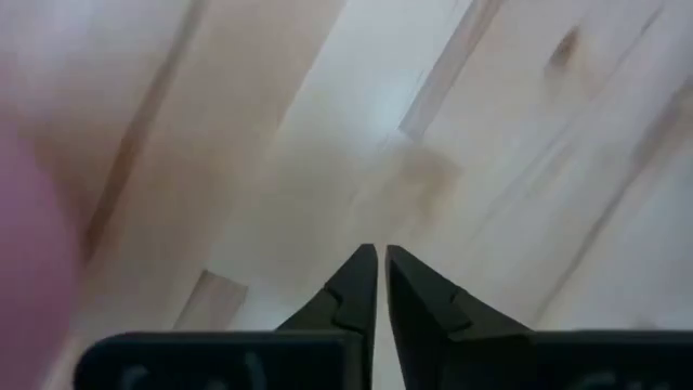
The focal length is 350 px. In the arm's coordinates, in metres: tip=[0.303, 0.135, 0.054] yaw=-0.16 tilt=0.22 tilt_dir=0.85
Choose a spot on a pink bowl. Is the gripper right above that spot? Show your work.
Pink bowl: at (22, 270)
Spot straight below the gripper: (359, 221)
Gap right in the image: about -0.143 m
Gap up in the image: about -0.016 m
Image right, in the arm's axes = (cos(yaw), sin(yaw)) = (cos(-0.16), sin(-0.16)) = (0.987, -0.159)
Image up, in the arm's axes = (-sin(yaw), cos(yaw)) = (0.159, 0.987)
Move = gap right * image right + gap up * image up = -0.143 * (0.987, -0.159) + (-0.016) * (0.159, 0.987) = (-0.144, 0.007) m
New position = tip + move = (0.303, 0.135) + (-0.144, 0.007) = (0.159, 0.142) m
Distance to move = sqrt((-0.144)^2 + 0.007^2) = 0.144 m
Lined up (within 0.02 m)? 0.144 >= 0.02, so no
